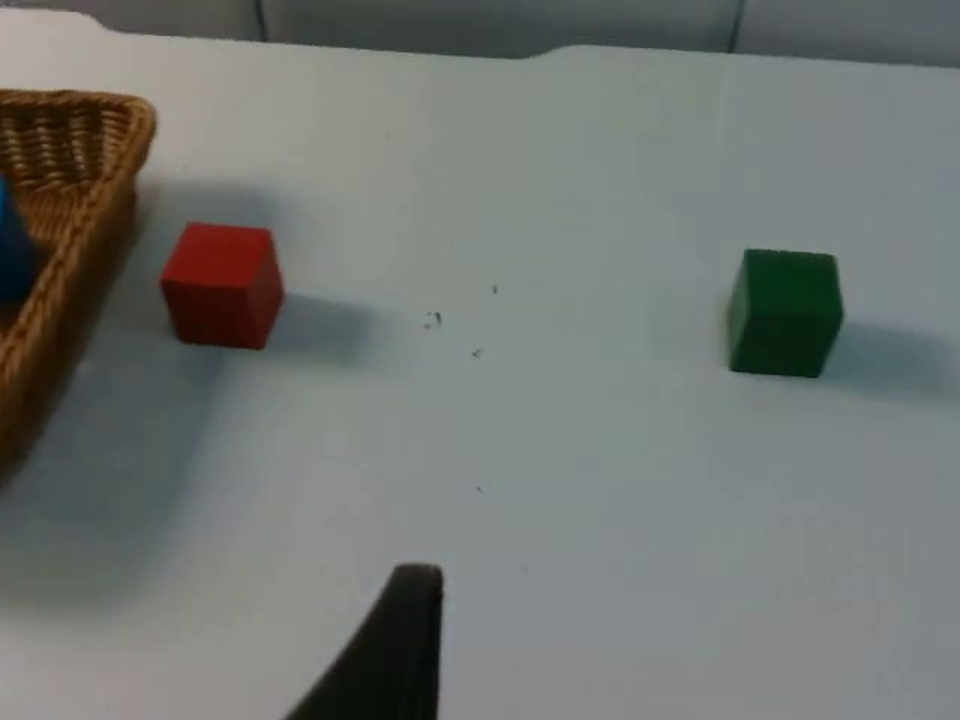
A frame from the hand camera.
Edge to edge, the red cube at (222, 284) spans 7.3 centimetres.
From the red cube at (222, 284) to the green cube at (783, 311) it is 29.7 centimetres.
